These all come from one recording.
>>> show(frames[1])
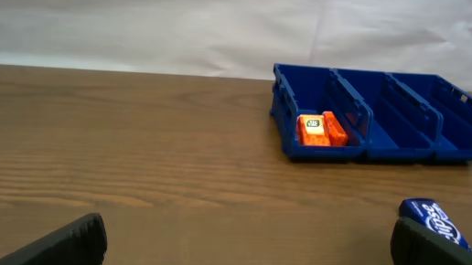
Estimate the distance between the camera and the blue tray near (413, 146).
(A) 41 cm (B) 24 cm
(A) 41 cm
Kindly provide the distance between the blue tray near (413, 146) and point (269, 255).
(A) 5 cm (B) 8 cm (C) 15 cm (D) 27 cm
(D) 27 cm
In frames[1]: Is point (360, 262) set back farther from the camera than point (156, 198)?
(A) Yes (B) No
(B) No
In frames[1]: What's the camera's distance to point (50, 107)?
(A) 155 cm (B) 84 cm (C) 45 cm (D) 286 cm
(C) 45 cm
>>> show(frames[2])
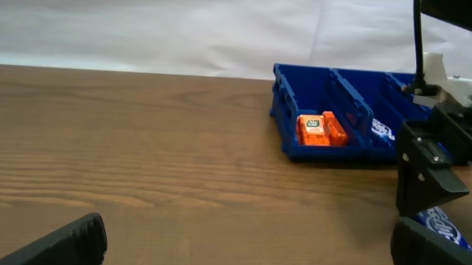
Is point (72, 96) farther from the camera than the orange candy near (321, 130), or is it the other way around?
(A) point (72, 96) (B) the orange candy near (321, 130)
(A) point (72, 96)
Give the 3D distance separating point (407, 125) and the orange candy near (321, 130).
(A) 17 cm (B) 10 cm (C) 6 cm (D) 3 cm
(A) 17 cm
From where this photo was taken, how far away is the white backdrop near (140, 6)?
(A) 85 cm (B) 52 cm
(B) 52 cm
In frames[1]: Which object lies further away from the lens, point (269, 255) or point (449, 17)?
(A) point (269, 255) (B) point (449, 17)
(B) point (449, 17)
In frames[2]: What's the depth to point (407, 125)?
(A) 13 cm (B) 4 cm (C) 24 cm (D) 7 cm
(C) 24 cm
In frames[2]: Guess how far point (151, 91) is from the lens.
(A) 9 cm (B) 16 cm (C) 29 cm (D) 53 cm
(D) 53 cm
